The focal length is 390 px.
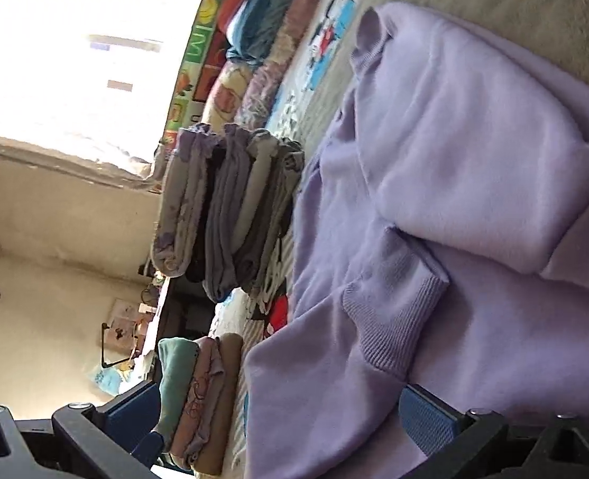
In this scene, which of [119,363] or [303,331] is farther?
[119,363]

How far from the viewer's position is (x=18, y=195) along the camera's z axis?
1972mm

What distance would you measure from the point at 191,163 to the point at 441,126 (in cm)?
47.8

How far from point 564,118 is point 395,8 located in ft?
0.731

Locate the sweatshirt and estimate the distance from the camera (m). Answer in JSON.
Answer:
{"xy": [469, 159], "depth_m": 0.154}

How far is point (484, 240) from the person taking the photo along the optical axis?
13.3cm

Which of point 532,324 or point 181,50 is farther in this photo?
point 181,50

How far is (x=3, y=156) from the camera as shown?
1.669 metres

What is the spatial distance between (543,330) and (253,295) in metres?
0.562

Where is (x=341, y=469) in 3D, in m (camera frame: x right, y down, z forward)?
(0.027, 0.124, 0.188)

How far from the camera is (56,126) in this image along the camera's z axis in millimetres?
1738

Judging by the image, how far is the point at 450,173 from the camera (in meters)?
0.166

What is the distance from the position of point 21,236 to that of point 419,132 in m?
2.705

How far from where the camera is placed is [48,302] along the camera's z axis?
2075 mm

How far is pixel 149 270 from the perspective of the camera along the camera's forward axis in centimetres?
235.0

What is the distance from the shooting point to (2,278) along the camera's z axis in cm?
205.4

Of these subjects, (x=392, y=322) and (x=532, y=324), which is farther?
(x=392, y=322)

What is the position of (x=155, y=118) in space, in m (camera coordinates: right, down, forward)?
(-0.676, -0.618, 1.814)
